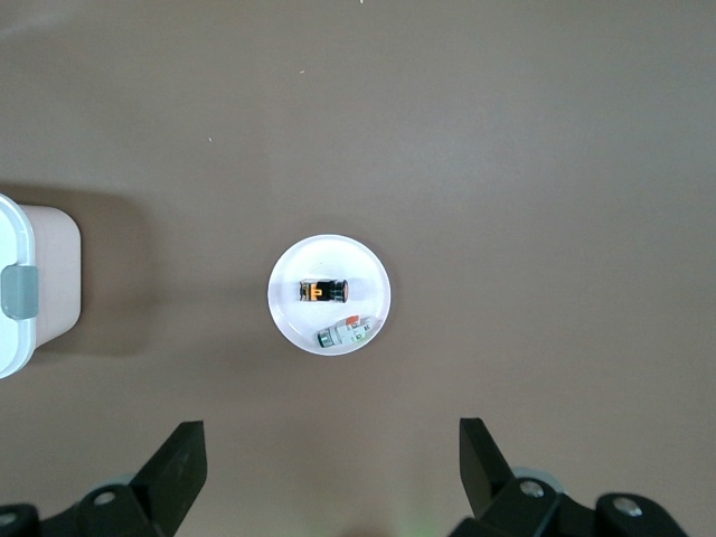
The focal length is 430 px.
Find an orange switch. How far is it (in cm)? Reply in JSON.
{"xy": [324, 292], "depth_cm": 63.7}
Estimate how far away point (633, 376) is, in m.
0.676
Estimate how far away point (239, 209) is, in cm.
65.4
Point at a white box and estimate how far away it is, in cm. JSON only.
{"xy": [25, 336], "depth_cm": 52.7}
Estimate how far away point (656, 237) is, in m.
0.646
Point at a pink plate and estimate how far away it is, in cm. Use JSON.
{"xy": [358, 263], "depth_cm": 65.7}
